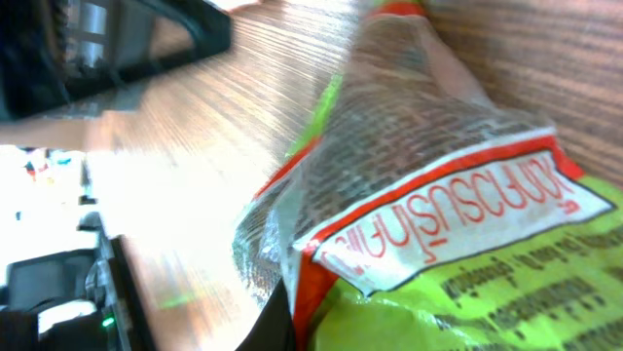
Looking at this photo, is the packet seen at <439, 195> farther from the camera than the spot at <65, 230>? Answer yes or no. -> No.
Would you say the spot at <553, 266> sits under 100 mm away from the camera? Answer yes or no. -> Yes.
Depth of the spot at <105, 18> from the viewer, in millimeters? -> 320 mm.
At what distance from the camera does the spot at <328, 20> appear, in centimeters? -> 14.4 cm.
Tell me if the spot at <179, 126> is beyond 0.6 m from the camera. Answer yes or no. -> No.
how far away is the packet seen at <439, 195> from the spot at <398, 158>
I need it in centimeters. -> 1.4 cm.
